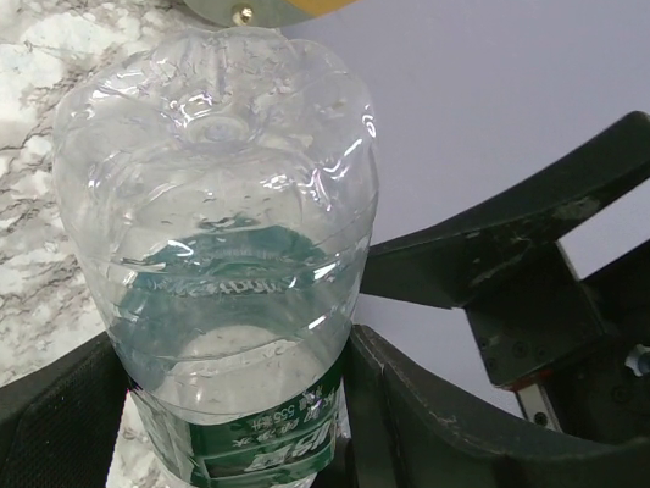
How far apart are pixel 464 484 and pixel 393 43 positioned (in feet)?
2.51

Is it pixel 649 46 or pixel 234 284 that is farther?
pixel 649 46

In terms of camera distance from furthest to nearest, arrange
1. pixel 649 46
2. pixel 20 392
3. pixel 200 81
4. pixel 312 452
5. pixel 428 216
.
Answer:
pixel 428 216 > pixel 649 46 > pixel 312 452 > pixel 200 81 > pixel 20 392

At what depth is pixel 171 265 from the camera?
0.341 ft

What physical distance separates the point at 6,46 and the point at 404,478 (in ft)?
1.26

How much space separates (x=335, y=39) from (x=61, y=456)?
772mm

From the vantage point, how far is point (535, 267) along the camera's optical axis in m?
0.22

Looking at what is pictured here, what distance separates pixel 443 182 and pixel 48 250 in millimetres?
571

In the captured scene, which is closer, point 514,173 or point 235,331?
point 235,331

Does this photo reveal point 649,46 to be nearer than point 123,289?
No

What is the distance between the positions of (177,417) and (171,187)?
0.06 m

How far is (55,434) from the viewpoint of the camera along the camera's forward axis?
8.7 cm

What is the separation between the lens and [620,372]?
0.20m

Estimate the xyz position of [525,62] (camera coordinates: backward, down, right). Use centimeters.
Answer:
(-71.8, -23.0, 25.2)

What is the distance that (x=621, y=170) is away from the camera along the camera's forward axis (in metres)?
0.19

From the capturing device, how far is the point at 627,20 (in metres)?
0.68

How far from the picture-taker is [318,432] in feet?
0.47

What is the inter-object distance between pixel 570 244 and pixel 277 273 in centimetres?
71.8

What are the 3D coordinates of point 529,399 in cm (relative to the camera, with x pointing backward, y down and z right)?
(-21.6, 6.2, 8.0)

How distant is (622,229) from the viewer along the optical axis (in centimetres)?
72.2

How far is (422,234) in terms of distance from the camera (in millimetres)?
201

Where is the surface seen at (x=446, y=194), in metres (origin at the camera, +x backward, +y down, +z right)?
(-0.784, -0.069, 0.170)

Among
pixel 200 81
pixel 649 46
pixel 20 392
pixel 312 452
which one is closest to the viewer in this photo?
pixel 20 392
